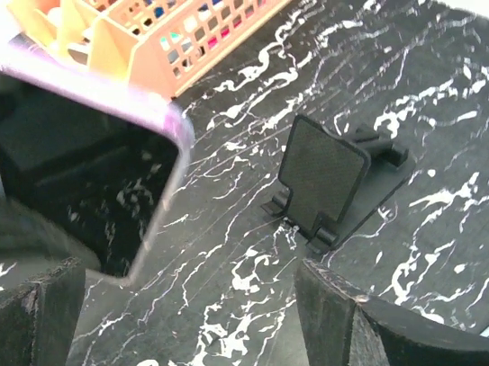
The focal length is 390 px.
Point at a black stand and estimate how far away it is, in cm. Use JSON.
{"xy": [344, 171], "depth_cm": 27.9}
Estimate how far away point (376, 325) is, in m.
0.08
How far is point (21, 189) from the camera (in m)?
0.17
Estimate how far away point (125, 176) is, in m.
0.16
